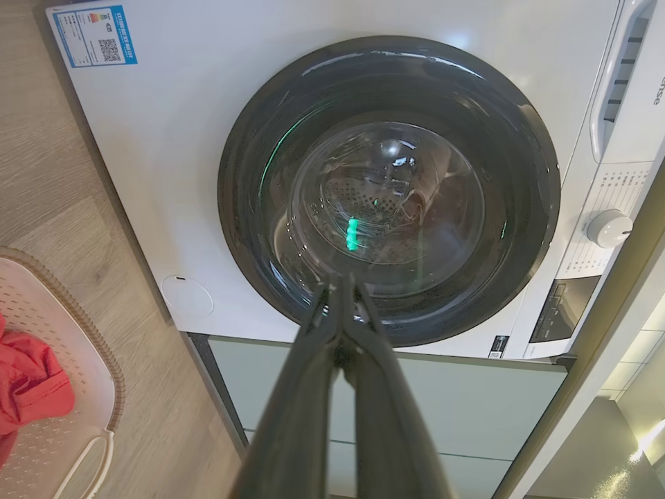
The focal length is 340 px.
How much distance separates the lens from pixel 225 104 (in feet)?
1.501

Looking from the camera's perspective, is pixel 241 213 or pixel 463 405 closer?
pixel 241 213

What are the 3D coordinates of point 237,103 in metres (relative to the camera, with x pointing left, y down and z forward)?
(0.127, -0.195, 0.453)

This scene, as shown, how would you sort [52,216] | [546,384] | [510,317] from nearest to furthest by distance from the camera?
1. [52,216]
2. [510,317]
3. [546,384]

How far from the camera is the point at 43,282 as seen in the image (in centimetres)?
35.9

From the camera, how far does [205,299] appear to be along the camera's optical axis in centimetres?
69.4

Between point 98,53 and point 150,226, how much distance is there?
274 mm

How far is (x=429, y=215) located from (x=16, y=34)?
61.9 cm

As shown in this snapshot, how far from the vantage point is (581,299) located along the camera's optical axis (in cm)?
58.4

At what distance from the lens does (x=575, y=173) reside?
1.390 feet

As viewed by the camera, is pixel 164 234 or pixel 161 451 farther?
pixel 161 451

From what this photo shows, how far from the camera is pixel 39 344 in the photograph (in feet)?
1.373

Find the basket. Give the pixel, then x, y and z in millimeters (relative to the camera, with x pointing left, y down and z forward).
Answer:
(57, 326), at (320, 89, 403)

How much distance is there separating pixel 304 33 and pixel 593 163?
1.296ft

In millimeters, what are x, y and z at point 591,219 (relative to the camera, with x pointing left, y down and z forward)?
(-378, -44, 469)

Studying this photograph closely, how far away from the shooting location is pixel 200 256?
62.8 cm

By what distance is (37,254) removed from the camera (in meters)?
0.490

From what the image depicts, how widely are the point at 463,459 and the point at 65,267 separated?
41.76 inches
